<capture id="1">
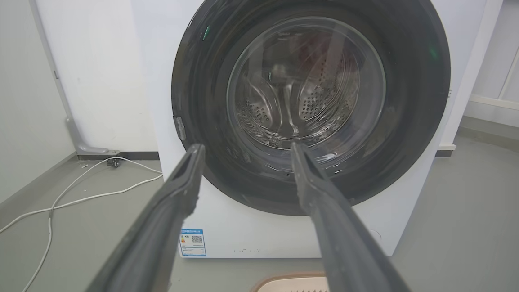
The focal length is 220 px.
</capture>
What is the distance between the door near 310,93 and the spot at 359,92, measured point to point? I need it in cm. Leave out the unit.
10.1
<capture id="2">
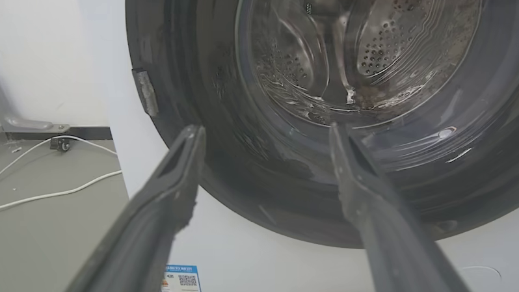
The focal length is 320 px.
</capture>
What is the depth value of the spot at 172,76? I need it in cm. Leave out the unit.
30.6
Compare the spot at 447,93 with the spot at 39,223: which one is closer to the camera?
spot at 447,93
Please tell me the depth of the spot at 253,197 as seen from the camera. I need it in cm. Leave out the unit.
37.6
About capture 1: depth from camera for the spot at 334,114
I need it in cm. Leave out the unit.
49.7
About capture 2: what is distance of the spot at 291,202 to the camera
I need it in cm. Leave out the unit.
38.2
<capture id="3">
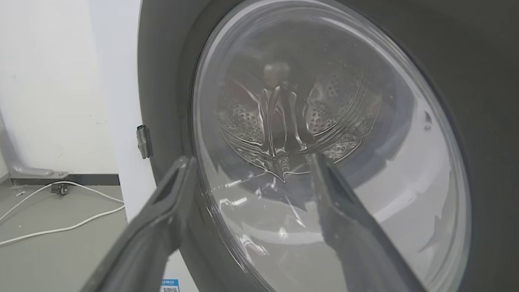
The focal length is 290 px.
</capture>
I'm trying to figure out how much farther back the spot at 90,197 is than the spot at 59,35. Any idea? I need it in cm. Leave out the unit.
15.6
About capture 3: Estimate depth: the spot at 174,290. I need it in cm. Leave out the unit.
57.9
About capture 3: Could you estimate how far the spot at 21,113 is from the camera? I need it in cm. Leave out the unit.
102.9
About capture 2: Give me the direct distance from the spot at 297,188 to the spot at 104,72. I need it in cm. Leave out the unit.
24.6
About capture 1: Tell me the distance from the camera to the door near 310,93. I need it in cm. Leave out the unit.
47.1
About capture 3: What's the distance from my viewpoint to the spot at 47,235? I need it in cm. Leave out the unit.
89.2
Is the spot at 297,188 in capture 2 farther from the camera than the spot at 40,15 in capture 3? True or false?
False
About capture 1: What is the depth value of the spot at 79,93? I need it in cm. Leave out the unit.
98.6
